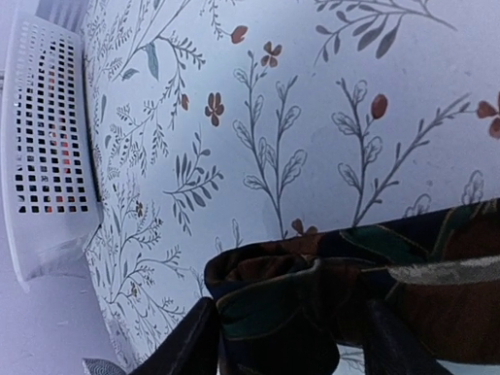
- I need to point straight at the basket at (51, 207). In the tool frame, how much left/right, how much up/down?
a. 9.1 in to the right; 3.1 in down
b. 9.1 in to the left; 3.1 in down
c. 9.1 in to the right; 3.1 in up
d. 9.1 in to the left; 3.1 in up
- b.
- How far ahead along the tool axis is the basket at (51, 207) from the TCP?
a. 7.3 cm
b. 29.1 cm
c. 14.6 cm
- c.
